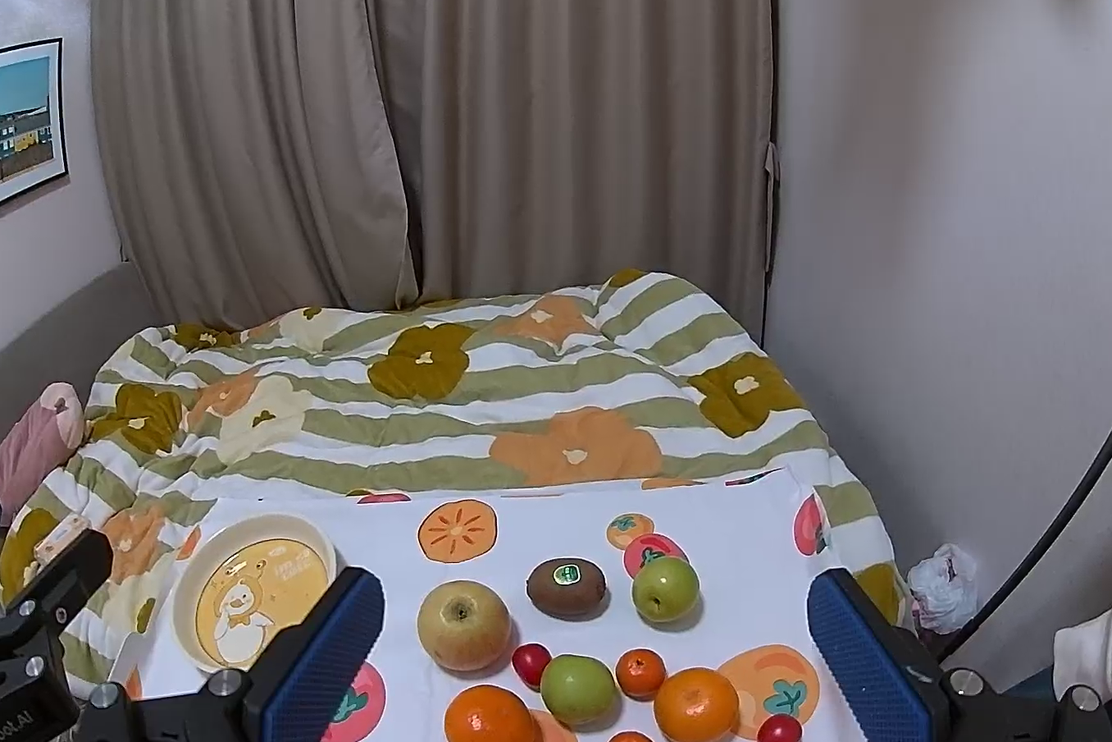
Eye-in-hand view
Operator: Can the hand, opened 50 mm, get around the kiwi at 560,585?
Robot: no
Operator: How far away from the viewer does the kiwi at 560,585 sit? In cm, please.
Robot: Around 38.9 cm.
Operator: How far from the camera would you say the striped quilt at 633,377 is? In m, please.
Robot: 0.963 m from the camera.
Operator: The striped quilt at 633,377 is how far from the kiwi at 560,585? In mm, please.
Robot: Just about 625 mm.
